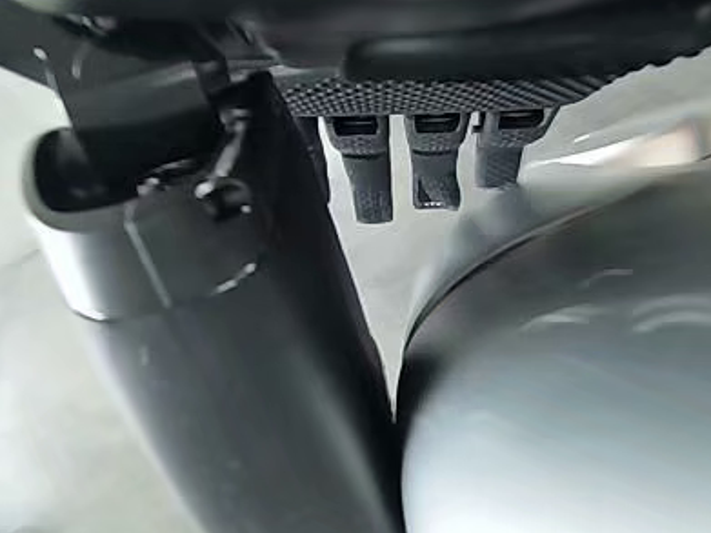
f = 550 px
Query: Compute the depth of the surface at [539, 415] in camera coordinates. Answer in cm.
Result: About 8.2 cm
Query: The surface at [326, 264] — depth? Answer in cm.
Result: About 7.6 cm
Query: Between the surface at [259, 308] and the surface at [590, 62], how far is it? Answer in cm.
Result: About 4.8 cm
